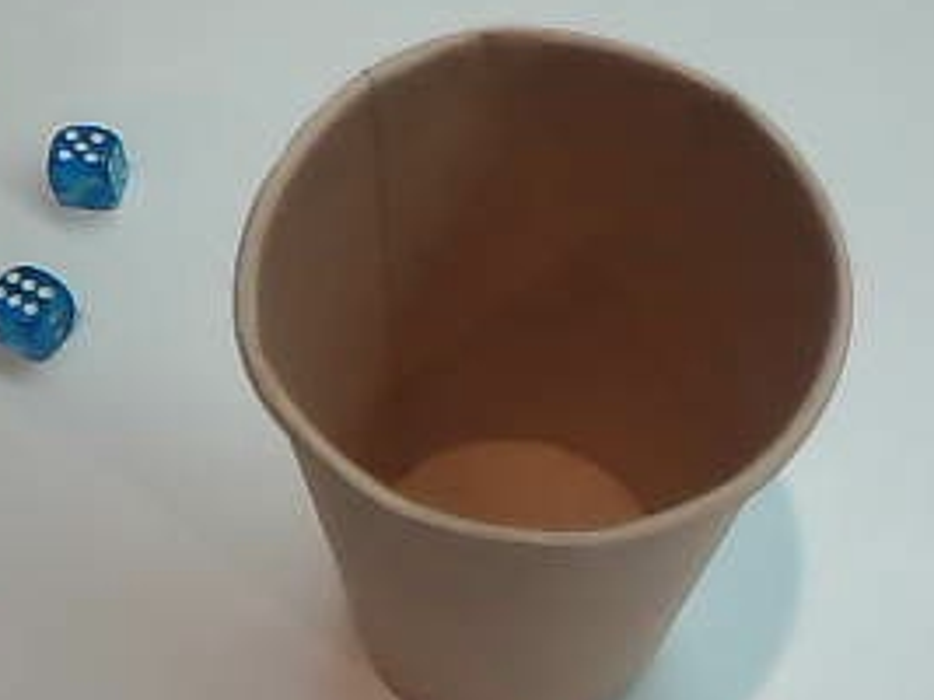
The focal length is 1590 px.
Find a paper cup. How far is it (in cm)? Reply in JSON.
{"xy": [536, 404], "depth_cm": 27.5}
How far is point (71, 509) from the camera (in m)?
0.276
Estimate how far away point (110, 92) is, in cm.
32.9
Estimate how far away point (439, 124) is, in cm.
22.0
